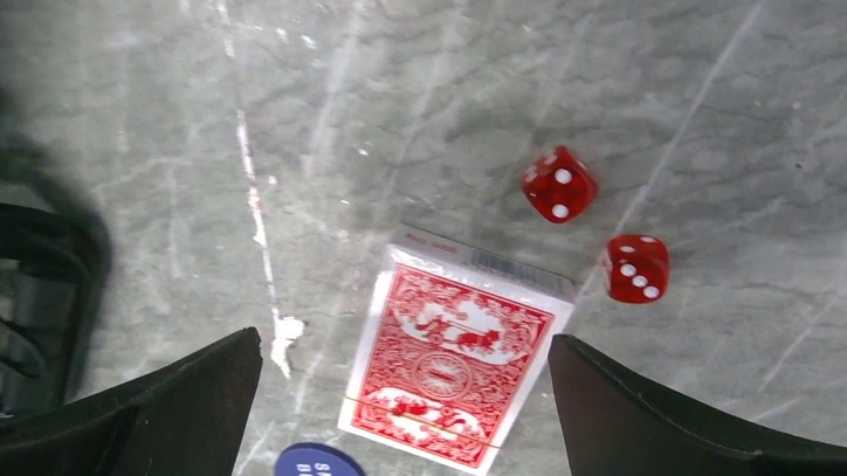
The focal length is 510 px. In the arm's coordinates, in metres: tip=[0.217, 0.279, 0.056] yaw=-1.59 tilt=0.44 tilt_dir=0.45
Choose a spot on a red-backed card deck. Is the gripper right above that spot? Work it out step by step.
Red-backed card deck: pixel (469, 310)
Spot straight below the gripper: (422, 296)
Gap right in the image ≈ 0.016 m
Gap up in the image ≈ -0.004 m
Image right, in the arm's axes = (cos(yaw), sin(yaw)) = (cos(-1.59), sin(-1.59)) = (-0.019, -1.000)
Image up, in the arm's axes = (-sin(yaw), cos(yaw)) = (1.000, -0.019)
Move = gap right · image right + gap up · image up = 0.016 · (-0.019, -1.000) + (-0.004) · (1.000, -0.019) = (-0.004, -0.016) m
New position = tip + move = (0.217, 0.279) + (-0.004, -0.016) = (0.213, 0.263) m
Distance to move = √((-0.004)² + (-0.016)²) = 0.016 m
Lined up (within 0.02 m)? 0.016 < 0.02, so yes
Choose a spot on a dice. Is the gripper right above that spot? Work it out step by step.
Dice: pixel (559, 186)
Spot straight below the gripper: (422, 296)
Gap right in the image ≈ 0.040 m
Gap up in the image ≈ 0.041 m
Image right, in the arm's axes = (cos(yaw), sin(yaw)) = (cos(-1.59), sin(-1.59)) = (-0.019, -1.000)
Image up, in the arm's axes = (-sin(yaw), cos(yaw)) = (1.000, -0.019)
Move = gap right · image right + gap up · image up = 0.040 · (-0.019, -1.000) + 0.041 · (1.000, -0.019) = (0.040, -0.041) m
New position = tip + move = (0.217, 0.279) + (0.040, -0.041) = (0.257, 0.238) m
Distance to move = √(0.040² + (-0.041)²) = 0.057 m
Lined up (within 0.02 m)? 0.057 ≥ 0.02, so no
